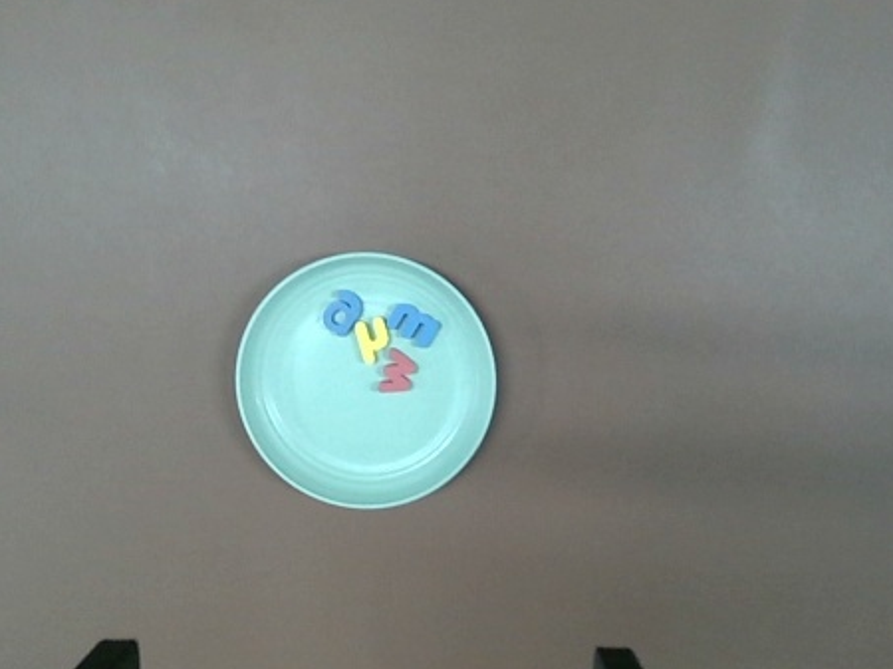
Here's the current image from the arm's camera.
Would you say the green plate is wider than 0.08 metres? yes
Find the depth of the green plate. 0.617 metres
